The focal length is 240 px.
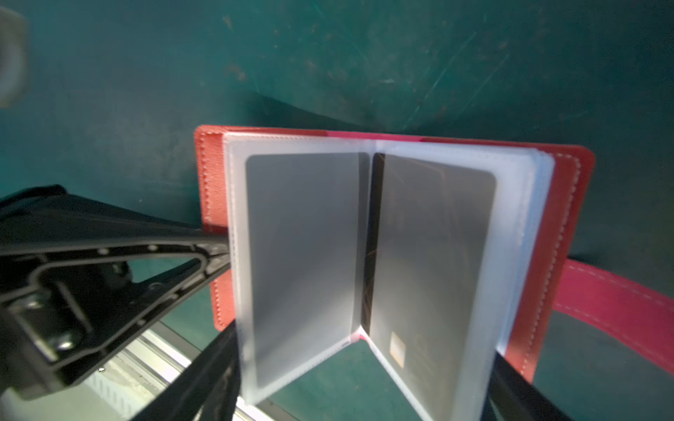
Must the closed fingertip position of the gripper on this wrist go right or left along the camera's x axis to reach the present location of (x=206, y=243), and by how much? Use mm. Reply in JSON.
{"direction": "left", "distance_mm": 63}

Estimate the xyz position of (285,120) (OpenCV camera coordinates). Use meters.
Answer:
(-0.027, -0.041, 0.126)

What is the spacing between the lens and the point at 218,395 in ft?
0.251

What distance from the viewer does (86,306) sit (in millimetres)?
96

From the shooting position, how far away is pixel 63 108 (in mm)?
189

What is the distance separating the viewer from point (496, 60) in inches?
3.60

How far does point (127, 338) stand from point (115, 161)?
136 mm

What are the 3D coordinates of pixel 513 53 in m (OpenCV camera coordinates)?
(0.067, -0.053, 0.089)

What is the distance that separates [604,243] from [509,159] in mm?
70

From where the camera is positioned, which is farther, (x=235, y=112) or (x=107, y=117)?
(x=107, y=117)

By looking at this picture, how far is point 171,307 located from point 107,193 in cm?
14.1

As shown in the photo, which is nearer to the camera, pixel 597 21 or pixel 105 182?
pixel 597 21

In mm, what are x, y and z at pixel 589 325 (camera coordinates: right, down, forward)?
(105, 48, 98)

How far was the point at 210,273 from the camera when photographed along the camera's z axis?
0.395ft

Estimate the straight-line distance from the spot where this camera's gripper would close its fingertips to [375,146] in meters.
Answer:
0.076

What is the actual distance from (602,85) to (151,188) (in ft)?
0.812

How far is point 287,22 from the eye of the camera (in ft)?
0.379

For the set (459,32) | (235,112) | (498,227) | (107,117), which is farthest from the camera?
(107,117)

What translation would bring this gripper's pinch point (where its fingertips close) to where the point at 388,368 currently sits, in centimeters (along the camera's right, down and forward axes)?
(2.3, 2.0, 1.3)

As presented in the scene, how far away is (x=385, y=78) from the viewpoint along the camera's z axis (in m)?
0.106

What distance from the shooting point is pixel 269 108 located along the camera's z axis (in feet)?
0.418

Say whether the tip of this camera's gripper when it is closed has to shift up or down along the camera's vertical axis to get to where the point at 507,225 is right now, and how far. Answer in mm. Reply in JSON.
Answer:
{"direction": "up", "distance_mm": 45}

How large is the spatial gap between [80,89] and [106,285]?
0.162 metres

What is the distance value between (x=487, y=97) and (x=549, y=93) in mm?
20

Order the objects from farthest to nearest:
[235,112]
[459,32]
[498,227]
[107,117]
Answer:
[107,117], [235,112], [459,32], [498,227]

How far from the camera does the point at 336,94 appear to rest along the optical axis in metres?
0.114
